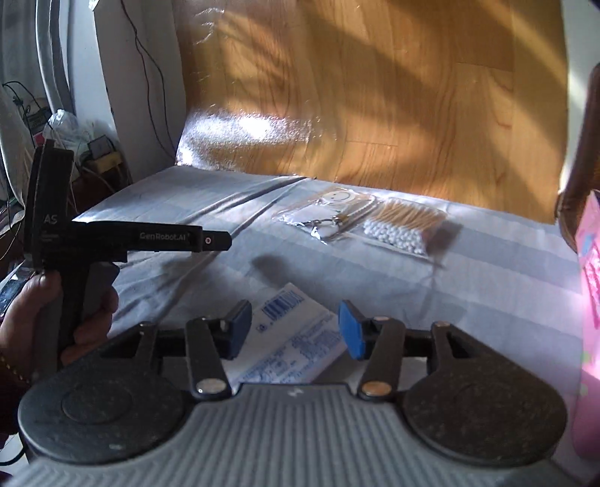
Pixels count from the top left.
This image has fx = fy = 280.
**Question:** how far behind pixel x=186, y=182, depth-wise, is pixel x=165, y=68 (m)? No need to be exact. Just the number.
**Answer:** 0.08

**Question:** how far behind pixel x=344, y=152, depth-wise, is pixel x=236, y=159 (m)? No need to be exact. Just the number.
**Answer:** 0.09

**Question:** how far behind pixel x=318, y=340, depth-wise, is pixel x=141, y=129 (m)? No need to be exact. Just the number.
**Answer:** 0.47

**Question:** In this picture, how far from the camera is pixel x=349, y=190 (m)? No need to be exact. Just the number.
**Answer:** 0.37

